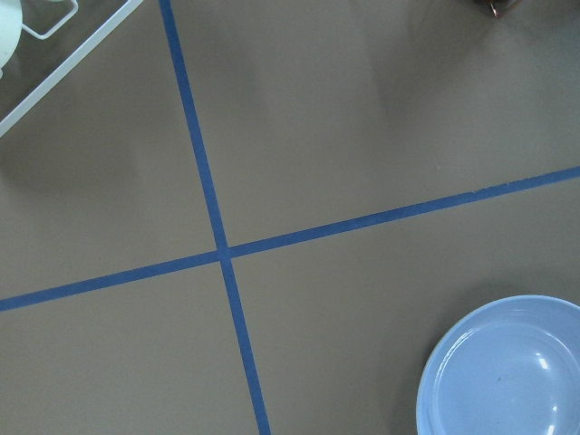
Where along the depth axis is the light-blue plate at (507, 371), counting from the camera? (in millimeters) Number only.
390
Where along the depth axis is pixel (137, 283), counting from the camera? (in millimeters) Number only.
372
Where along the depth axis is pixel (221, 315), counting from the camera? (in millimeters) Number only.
376
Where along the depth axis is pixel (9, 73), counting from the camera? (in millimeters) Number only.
364
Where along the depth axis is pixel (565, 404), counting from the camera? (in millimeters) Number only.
392
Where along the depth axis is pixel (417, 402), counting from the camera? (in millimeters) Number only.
369
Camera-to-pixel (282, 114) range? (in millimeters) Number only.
380
